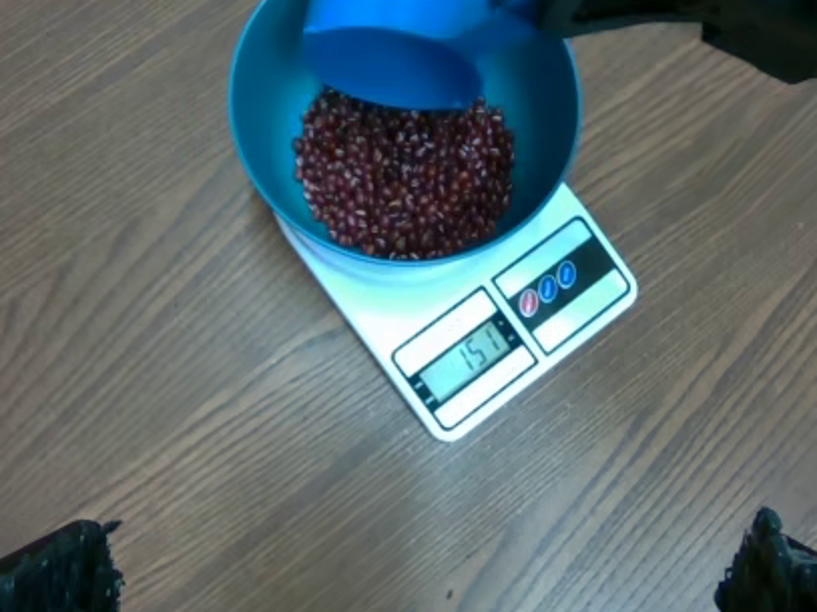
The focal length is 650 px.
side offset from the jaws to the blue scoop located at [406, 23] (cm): left 1
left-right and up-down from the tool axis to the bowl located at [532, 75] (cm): right 5, then up 4
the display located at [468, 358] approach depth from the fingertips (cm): 26
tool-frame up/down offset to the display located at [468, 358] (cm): down 11
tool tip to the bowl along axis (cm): 30
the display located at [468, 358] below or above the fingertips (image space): above
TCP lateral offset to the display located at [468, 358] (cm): right 2
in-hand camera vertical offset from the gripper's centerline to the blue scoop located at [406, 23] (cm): up 7
